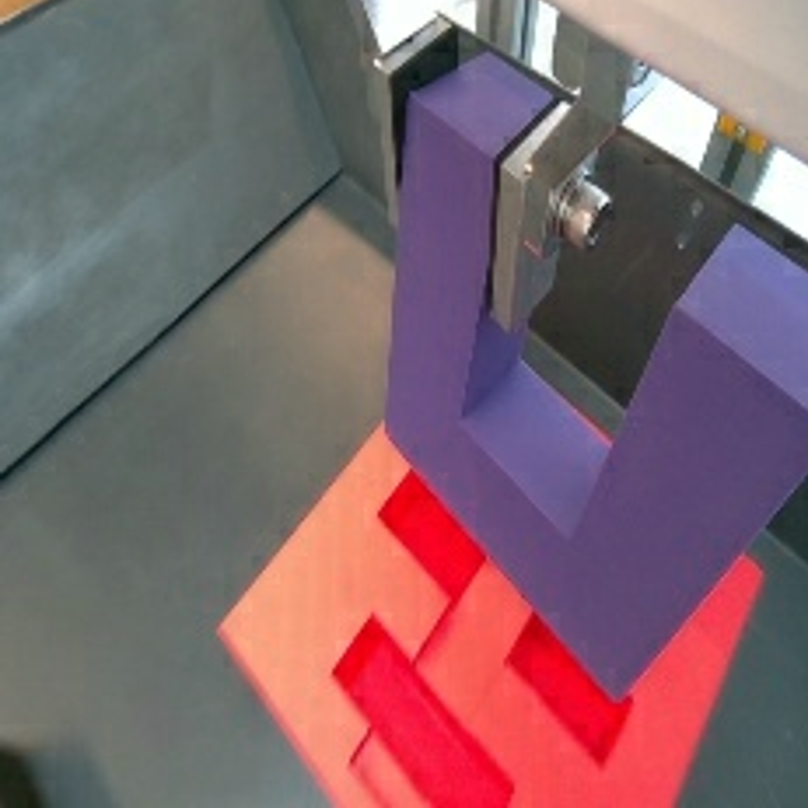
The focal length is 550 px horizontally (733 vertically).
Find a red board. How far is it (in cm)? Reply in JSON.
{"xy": [365, 599], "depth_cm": 32.0}
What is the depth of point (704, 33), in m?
0.066
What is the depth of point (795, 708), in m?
0.341
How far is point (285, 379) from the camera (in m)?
0.450
